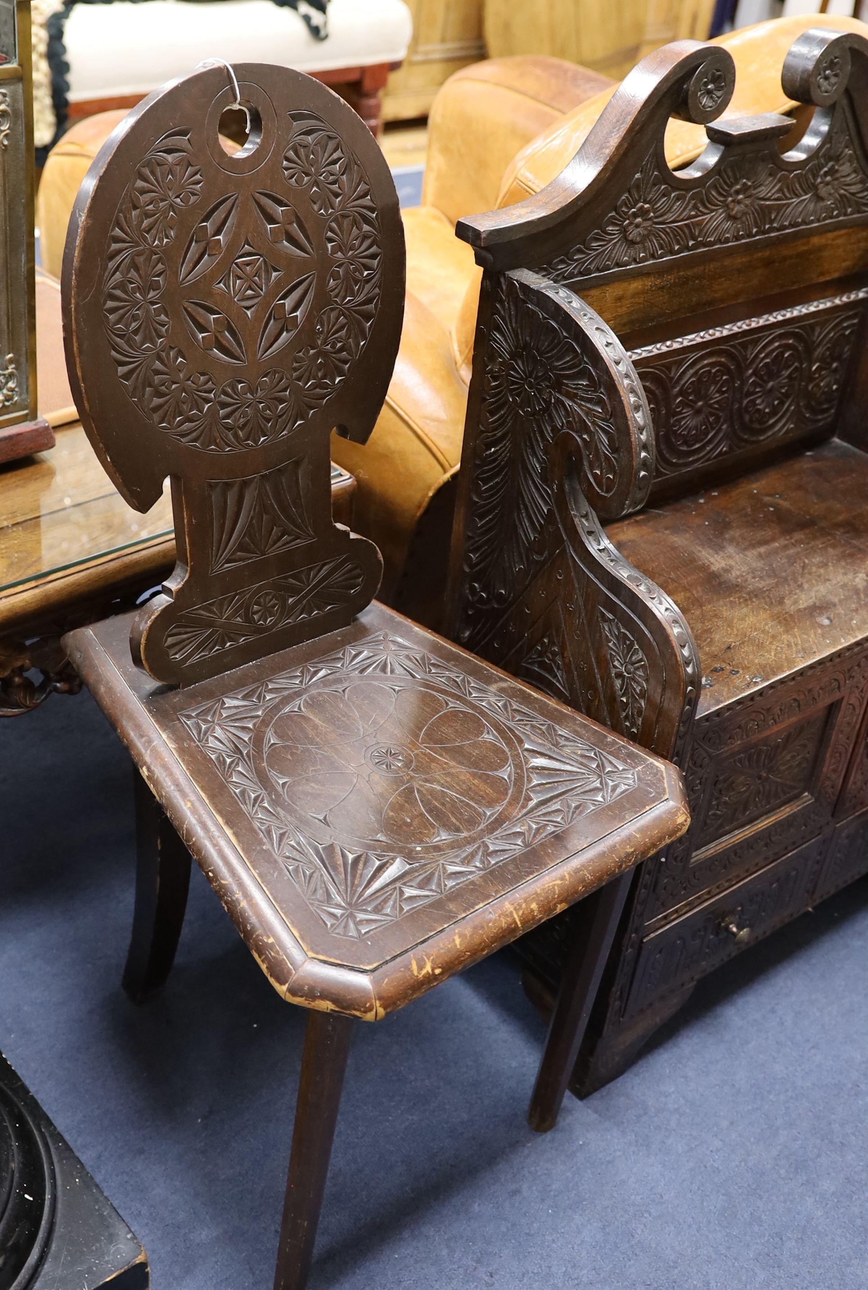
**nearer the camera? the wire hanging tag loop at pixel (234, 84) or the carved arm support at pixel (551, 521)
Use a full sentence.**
In the comparison between the wire hanging tag loop at pixel (234, 84) and the carved arm support at pixel (551, 521), the closer to the camera is the wire hanging tag loop.

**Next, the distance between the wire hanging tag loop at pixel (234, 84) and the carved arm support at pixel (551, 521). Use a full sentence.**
In the real scene, the wire hanging tag loop at pixel (234, 84) and the carved arm support at pixel (551, 521) are separated by 488 mm, point to point.

